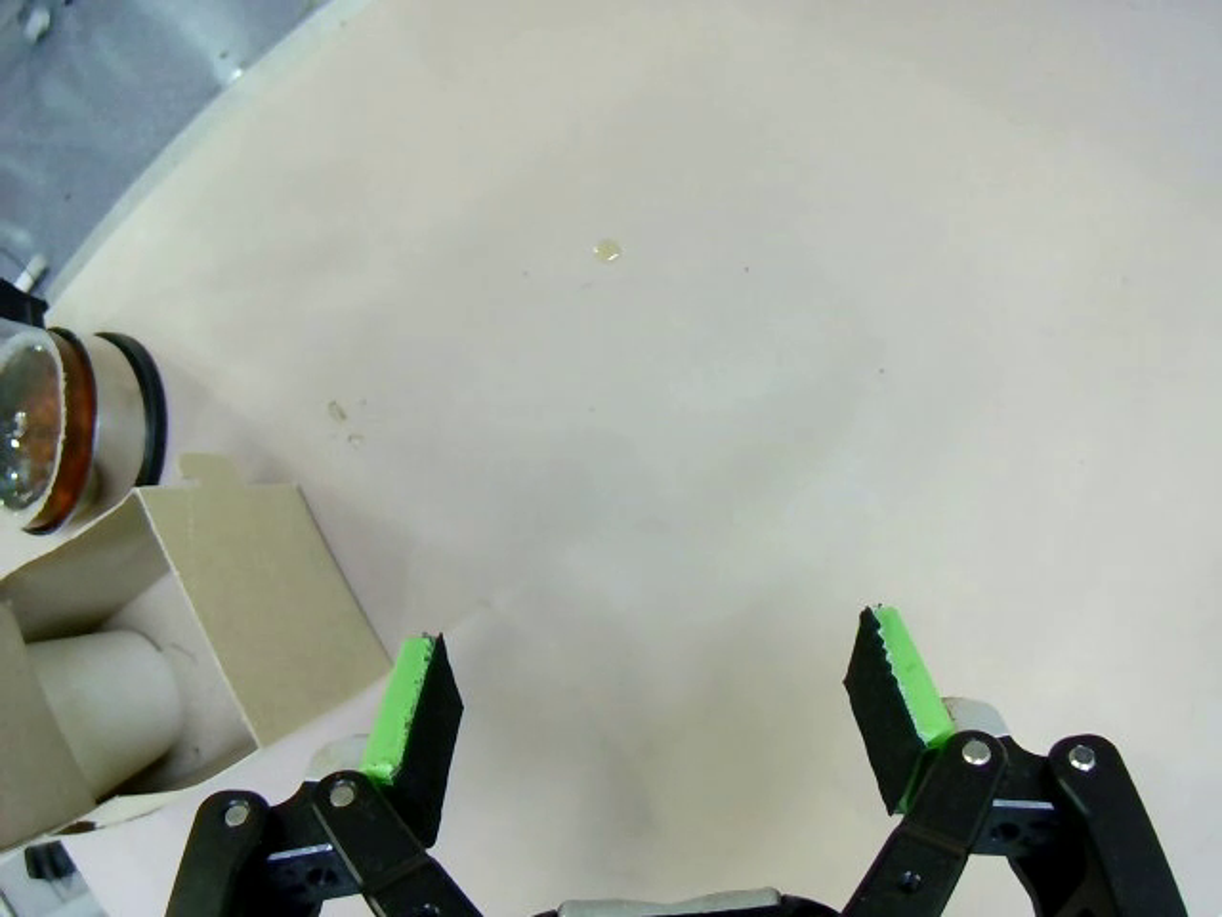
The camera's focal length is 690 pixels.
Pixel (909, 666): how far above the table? 116 millimeters
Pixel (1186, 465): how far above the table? 0 millimeters
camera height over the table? 236 millimeters
